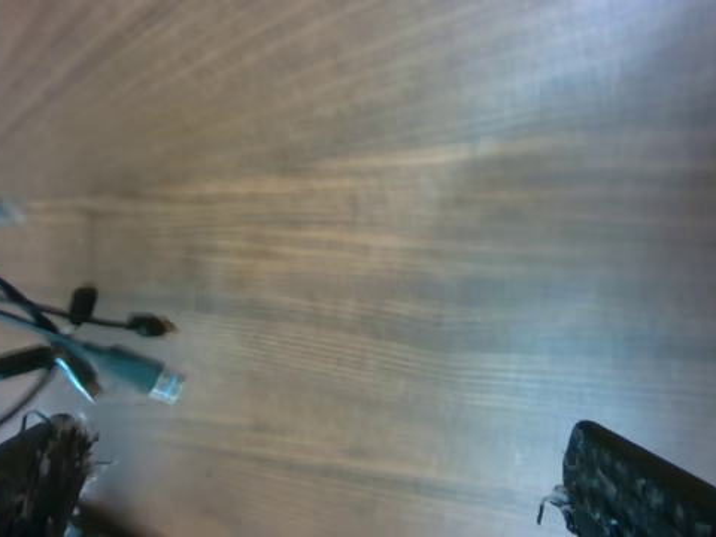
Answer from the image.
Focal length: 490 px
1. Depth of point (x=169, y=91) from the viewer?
0.254 metres.
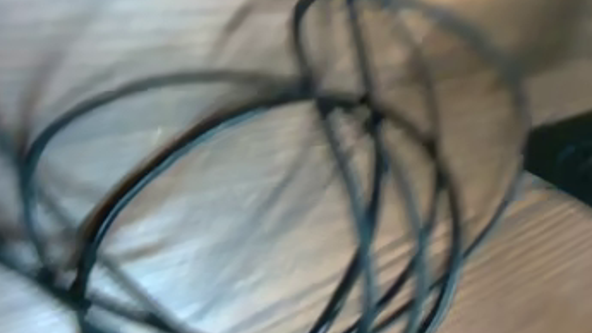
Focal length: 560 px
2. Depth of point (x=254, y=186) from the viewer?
0.236 metres.
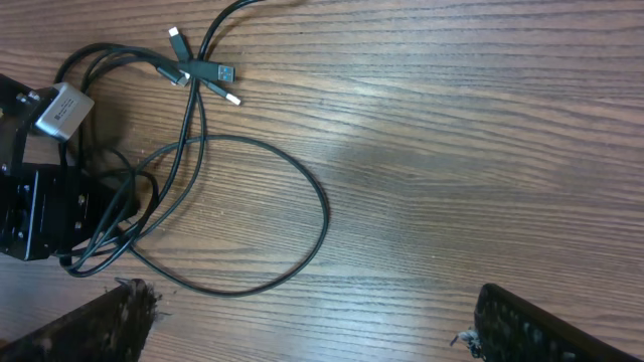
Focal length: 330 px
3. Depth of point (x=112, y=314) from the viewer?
0.075 metres.
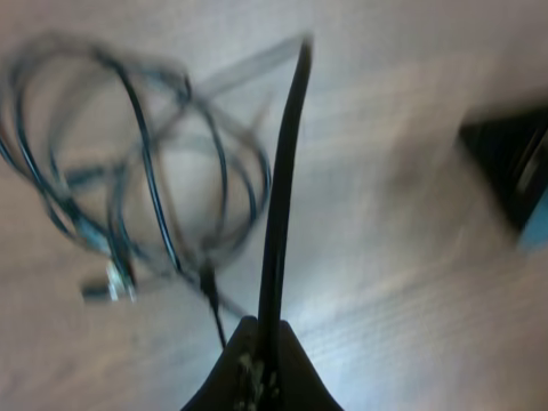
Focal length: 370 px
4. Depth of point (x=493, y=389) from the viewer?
0.345 metres.
